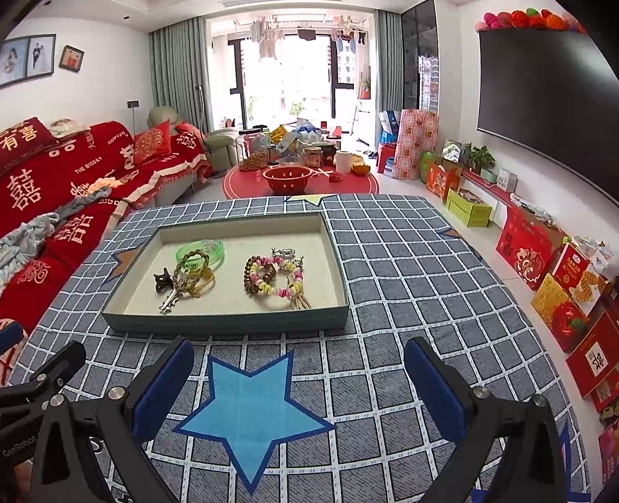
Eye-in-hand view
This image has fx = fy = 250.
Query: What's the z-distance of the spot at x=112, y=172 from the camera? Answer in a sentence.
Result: The spot at x=112, y=172 sits about 142 cm away.
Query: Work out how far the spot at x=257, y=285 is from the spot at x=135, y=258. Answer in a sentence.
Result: My estimate is 21 cm.
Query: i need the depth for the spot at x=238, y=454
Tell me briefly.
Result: 14 cm from the camera.
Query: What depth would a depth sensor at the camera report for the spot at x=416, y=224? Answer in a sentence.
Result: It's 45 cm away.
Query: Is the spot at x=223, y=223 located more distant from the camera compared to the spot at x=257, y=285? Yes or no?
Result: Yes.
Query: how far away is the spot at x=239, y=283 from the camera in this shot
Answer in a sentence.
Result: It's 31 cm away.
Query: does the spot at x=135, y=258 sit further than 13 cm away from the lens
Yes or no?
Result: Yes.
